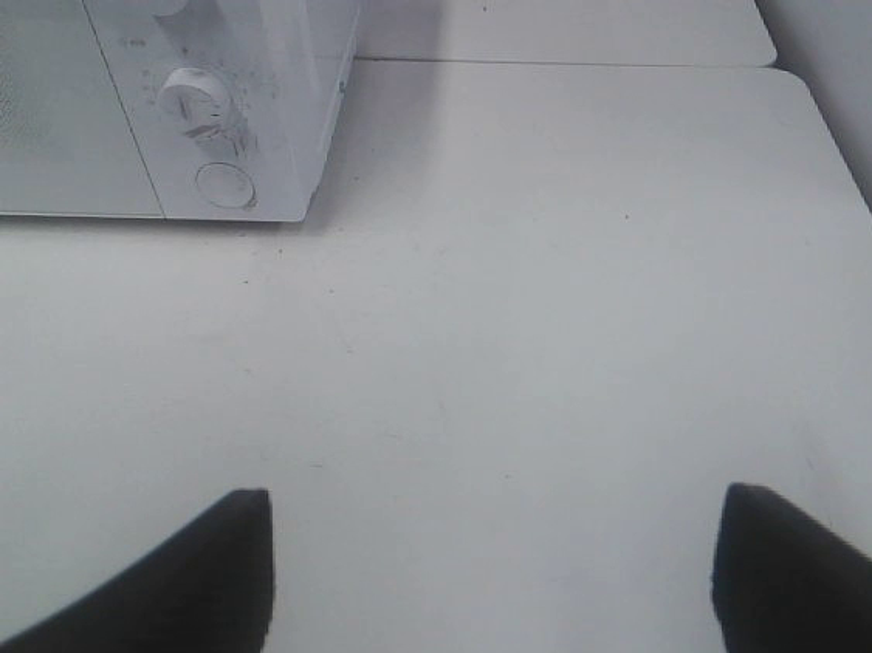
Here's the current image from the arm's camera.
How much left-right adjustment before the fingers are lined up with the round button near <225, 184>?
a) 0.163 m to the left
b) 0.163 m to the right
a)
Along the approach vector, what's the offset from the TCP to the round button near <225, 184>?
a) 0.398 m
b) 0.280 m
a)
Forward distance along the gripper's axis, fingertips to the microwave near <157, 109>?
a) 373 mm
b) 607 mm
a)
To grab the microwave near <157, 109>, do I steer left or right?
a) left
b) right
a)
